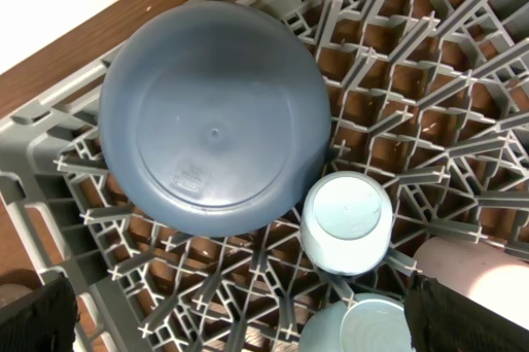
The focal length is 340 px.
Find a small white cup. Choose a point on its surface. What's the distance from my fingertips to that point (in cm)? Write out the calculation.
Where the fingertips would meet: pixel (233, 306), depth ≈ 9.5 cm
Small white cup: pixel (347, 209), depth ≈ 22.4 cm
Forward = object depth - fingertip depth = 22.4 - 9.5 = 12.9 cm
Right of the fingertips ≈ 7.6 cm
Down from the fingertips ≈ -1.8 cm
Distance = √(forward² + right² + down²) = √(12.9² + 7.6² + (-1.8)²) = 15.1 cm
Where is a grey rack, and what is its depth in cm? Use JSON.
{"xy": [197, 298], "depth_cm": 31.7}
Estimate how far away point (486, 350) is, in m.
0.06
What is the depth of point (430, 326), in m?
0.08
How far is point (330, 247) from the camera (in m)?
0.23
